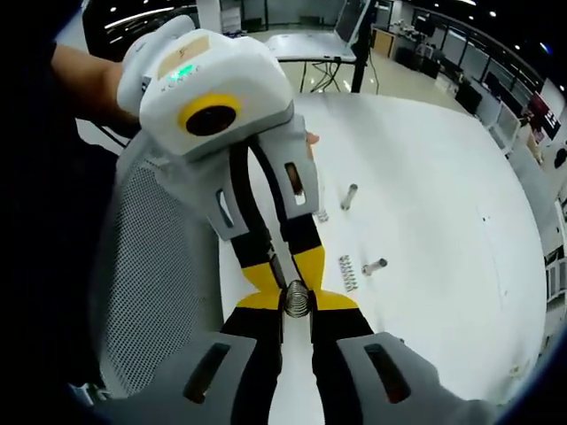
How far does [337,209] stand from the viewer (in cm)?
29.9

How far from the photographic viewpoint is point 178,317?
187mm

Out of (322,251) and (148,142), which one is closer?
(322,251)

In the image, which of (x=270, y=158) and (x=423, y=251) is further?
(x=423, y=251)

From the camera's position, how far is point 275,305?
8.8 centimetres

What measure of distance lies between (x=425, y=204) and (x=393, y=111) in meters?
0.33

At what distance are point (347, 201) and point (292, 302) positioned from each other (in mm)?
200

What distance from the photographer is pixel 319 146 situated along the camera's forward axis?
0.37 meters

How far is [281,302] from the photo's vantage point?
10.0 cm

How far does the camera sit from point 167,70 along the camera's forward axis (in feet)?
0.15

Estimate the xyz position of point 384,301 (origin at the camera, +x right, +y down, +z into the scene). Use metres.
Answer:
(0.135, 0.133, 0.225)

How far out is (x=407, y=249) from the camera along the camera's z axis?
0.856ft

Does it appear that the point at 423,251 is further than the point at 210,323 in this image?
Yes

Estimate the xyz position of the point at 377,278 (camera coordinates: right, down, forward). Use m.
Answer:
(0.127, 0.101, 0.243)

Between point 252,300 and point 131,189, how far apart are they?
0.22 meters

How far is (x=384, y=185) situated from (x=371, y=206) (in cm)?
6.0

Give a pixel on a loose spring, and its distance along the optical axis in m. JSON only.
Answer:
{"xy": [345, 272], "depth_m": 0.250}

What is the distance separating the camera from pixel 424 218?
28.7 cm
